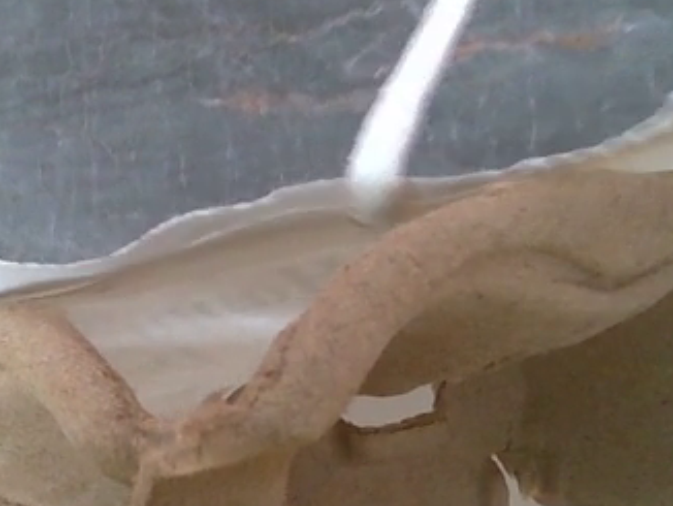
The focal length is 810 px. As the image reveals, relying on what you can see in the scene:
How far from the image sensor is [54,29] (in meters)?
0.391

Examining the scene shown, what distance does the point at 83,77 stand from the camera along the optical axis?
384 mm

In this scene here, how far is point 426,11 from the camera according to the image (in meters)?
0.364

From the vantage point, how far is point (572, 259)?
9.2cm

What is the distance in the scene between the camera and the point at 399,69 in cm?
36.1

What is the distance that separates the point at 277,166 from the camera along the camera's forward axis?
0.362 m

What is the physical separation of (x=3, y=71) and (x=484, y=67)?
0.747 ft

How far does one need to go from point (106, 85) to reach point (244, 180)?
3.33 inches

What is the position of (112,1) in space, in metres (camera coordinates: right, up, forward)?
(-0.107, 0.120, 0.388)

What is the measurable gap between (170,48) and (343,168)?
0.102 metres

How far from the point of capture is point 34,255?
0.372m

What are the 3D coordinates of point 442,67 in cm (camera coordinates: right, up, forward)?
(4.3, 7.7, 35.8)

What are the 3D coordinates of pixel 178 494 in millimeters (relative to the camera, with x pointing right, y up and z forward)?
(-14, -22, 71)

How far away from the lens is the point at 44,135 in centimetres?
38.2

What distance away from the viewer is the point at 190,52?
377 millimetres

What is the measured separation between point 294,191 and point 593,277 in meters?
0.269
